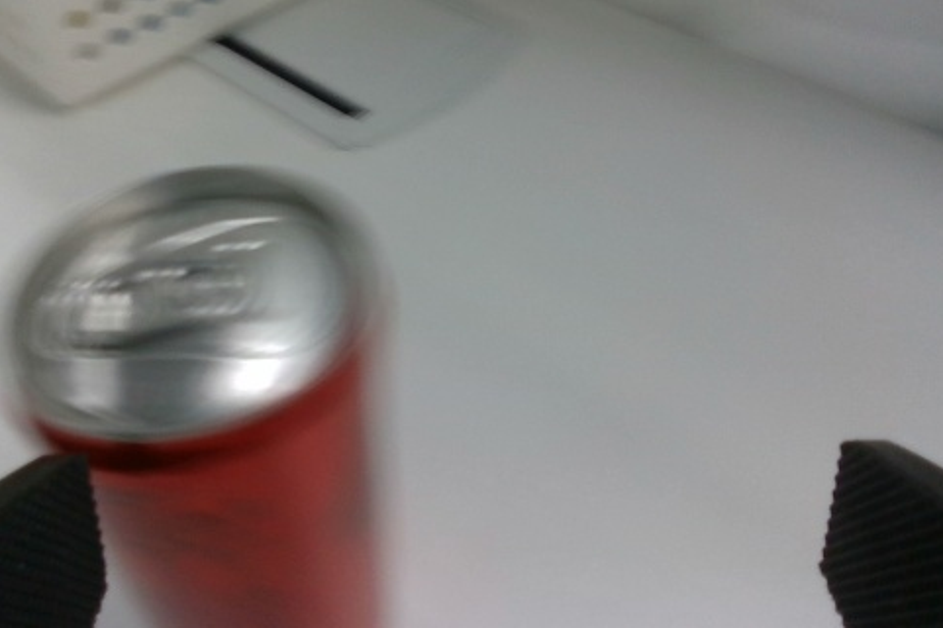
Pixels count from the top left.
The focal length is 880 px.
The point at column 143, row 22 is 0.026 meters above the table.
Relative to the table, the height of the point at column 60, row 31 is 0.037 meters.
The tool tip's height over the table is 0.137 meters.
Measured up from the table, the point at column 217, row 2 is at 0.018 meters.
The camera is 0.248 meters above the table.
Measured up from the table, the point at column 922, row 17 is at 0.047 meters.
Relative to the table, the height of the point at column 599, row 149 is 0.000 meters.
